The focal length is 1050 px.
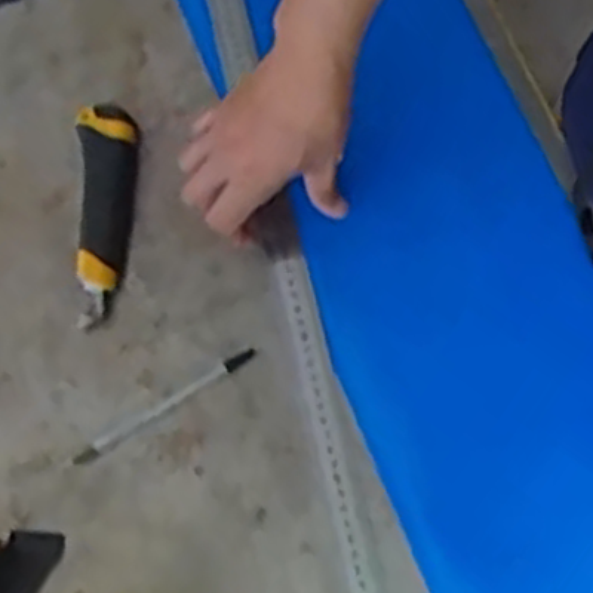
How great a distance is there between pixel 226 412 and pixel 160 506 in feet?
0.24

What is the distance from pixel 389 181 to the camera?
836mm

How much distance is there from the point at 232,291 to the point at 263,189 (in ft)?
0.40

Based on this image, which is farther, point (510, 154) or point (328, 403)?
point (510, 154)

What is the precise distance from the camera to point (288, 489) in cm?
70.1

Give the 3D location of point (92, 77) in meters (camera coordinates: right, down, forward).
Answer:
(-0.149, -0.162, 0.791)

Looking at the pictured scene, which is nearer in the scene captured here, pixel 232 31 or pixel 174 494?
pixel 174 494

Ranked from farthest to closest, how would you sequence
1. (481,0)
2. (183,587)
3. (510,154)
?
(510,154) > (481,0) > (183,587)

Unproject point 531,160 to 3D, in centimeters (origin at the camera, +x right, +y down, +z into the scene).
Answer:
(21.0, -12.1, 91.4)

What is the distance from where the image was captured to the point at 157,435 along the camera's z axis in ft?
2.36

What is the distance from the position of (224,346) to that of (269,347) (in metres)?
0.03

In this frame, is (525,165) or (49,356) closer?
(49,356)

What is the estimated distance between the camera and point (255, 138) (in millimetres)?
666

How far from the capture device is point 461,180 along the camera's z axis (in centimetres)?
88.3

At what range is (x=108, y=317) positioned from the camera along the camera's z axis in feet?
2.47

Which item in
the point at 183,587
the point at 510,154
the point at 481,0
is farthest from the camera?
the point at 510,154

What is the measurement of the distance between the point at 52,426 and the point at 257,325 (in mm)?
152

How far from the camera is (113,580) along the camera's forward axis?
697 millimetres

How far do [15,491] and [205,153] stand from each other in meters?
0.25

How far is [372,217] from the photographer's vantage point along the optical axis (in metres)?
0.83

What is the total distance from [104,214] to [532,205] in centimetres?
38.1

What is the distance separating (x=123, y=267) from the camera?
0.75 meters

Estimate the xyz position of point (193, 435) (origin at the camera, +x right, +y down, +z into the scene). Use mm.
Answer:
(-67, 92, 719)
